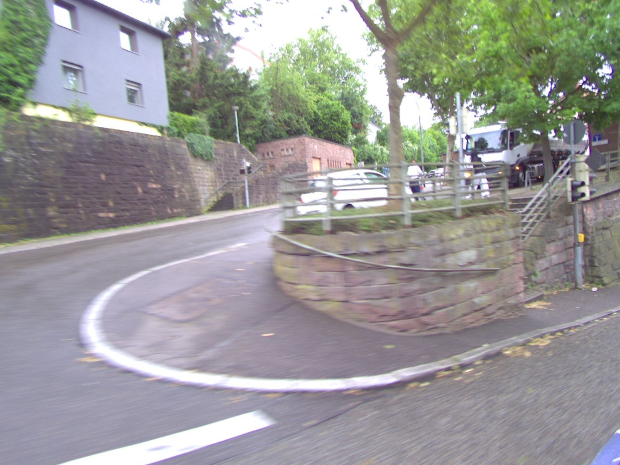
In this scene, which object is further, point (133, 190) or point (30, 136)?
point (133, 190)

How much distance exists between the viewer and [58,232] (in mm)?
16833

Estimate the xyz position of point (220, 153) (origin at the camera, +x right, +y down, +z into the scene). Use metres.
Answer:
(-6.73, -5.72, 30.14)

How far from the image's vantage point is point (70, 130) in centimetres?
1850

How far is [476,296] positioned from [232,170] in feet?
88.5

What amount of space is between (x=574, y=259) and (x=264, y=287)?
8.95m

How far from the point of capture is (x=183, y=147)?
25.0 m

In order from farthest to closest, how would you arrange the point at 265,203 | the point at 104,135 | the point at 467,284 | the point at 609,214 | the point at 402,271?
the point at 265,203 → the point at 104,135 → the point at 609,214 → the point at 467,284 → the point at 402,271

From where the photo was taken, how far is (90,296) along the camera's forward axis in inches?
254

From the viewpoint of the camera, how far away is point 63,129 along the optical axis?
18227 millimetres

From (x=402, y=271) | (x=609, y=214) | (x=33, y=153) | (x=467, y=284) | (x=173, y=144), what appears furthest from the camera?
(x=173, y=144)

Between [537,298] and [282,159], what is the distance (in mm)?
31146

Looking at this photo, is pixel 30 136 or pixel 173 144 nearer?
pixel 30 136

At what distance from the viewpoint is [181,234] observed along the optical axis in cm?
1338

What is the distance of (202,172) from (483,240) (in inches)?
957

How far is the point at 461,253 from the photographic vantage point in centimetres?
623

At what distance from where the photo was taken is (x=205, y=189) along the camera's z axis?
28.3 metres

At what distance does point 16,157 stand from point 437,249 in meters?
17.4

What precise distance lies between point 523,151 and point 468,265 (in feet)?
52.4

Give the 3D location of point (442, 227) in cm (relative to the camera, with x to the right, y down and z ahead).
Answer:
(194, -8, 592)

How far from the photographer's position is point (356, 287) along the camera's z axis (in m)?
5.66

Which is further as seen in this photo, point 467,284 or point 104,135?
point 104,135

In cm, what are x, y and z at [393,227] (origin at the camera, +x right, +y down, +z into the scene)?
(124, -7, 599)
